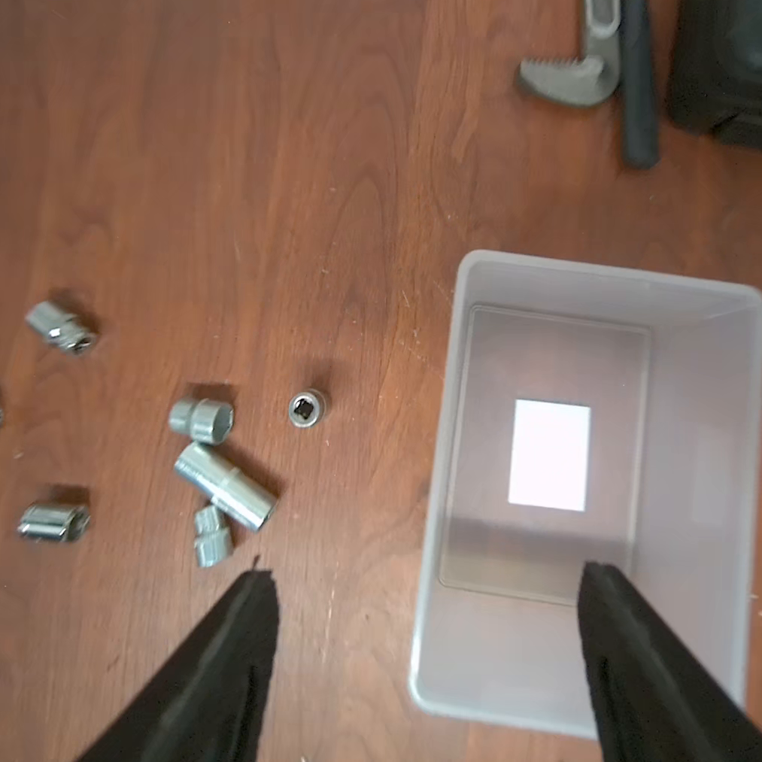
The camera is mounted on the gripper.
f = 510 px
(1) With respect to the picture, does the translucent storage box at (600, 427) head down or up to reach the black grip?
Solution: Up.
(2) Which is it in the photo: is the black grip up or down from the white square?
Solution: Up.
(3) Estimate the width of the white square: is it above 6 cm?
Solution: Nope.
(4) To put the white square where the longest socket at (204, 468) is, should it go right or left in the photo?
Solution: Left.
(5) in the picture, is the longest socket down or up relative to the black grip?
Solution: Down.
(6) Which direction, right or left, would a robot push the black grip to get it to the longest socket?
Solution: Left.
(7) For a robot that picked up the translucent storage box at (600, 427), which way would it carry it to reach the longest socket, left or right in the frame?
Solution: Left.
